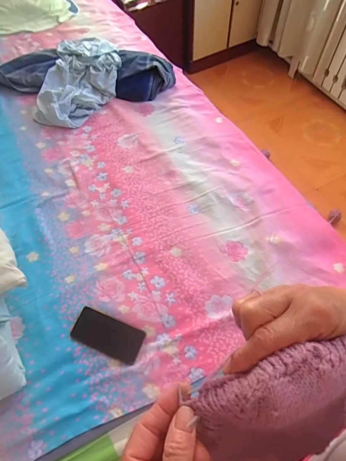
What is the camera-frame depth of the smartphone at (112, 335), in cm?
72.6
